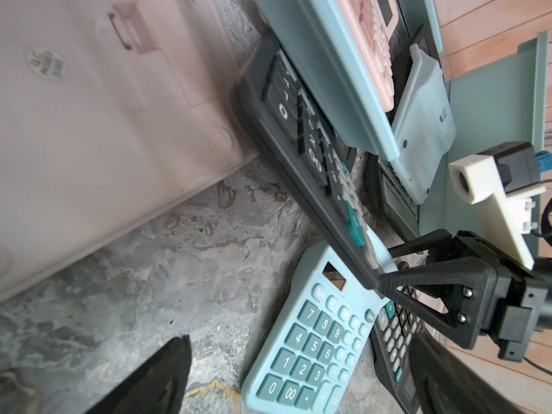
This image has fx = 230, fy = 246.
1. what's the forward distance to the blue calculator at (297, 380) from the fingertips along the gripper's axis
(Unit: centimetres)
Around 3.5 centimetres forward.
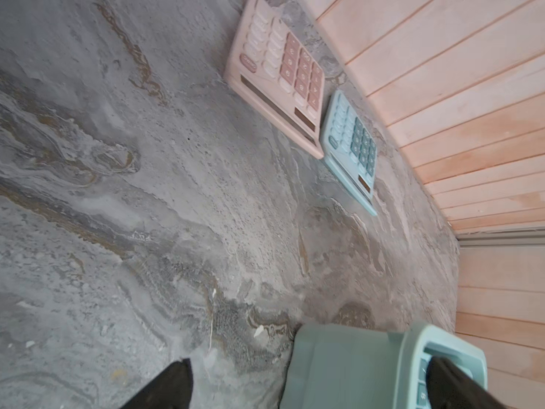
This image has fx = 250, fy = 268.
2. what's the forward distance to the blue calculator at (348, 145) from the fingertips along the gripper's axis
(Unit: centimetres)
Around 28.7 centimetres forward.
